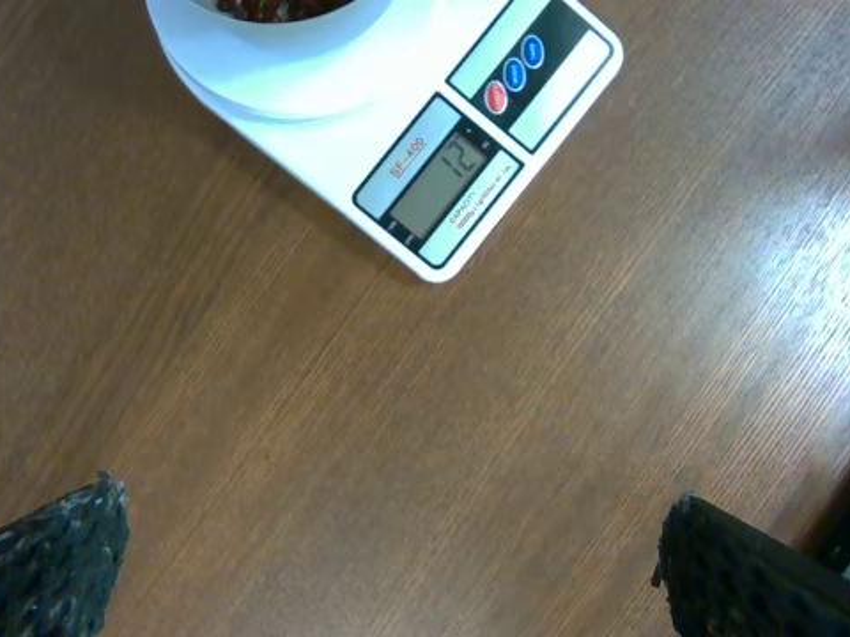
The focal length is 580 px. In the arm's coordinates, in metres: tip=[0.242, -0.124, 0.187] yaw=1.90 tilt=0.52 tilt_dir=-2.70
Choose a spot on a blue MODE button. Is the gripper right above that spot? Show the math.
Blue MODE button: at (533, 45)
Where the gripper would land: (423, 411)
Gap right in the image ≈ 0.053 m
Gap up in the image ≈ 0.180 m
Image right, in the arm's axes = (cos(yaw), sin(yaw)) = (cos(1.90), sin(1.90)) = (-0.323, 0.946)
Image up, in the arm's axes = (-sin(yaw), cos(yaw)) = (-0.946, -0.323)
Move = gap right × image right + gap up × image up = 0.053 × (-0.323, 0.946) + 0.180 × (-0.946, -0.323) = (-0.187, -0.008) m
Goal = tip + move = (0.242, -0.124) + (-0.187, -0.008) = (0.055, -0.132) m
Length of the move = √((-0.187)² + (-0.008)²) = 0.187 m
Lined up (within 0.02 m)? 0.187 ≥ 0.02, so no
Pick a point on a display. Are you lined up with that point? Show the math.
Display: at (447, 176)
Where the gripper would land: (423, 411)
Gap right in the image ≈ 0.011 m
Gap up in the image ≈ 0.115 m
Image right, in the arm's axes = (cos(yaw), sin(yaw)) = (cos(1.90), sin(1.90)) = (-0.323, 0.946)
Image up, in the arm's axes = (-sin(yaw), cos(yaw)) = (-0.946, -0.323)
Move = gap right × image right + gap up × image up = 0.011 × (-0.323, 0.946) + 0.115 × (-0.946, -0.323) = (-0.112, -0.027) m
Goal = tip + move = (0.242, -0.124) + (-0.112, -0.027) = (0.130, -0.151) m
Length of the move = √((-0.112)² + (-0.027)²) = 0.115 m
Lined up (within 0.02 m)? 0.115 ≥ 0.02, so no
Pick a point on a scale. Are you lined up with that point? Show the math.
Scale: at (411, 99)
Where the gripper would land: (423, 411)
Gap right in the image ≈ -0.006 m
Gap up in the image ≈ 0.151 m
Image right, in the arm's axes = (cos(yaw), sin(yaw)) = (cos(1.90), sin(1.90)) = (-0.323, 0.946)
Image up, in the arm's axes = (-sin(yaw), cos(yaw)) = (-0.946, -0.323)
Move = gap right × image right + gap up × image up = -0.006 × (-0.323, 0.946) + 0.151 × (-0.946, -0.323) = (-0.141, -0.054) m
Goal = tip + move = (0.242, -0.124) + (-0.141, -0.054) = (0.101, -0.178) m
Length of the move = √((-0.141)² + (-0.054)²) = 0.151 m
Lined up (within 0.02 m)? 0.151 ≥ 0.02, so no
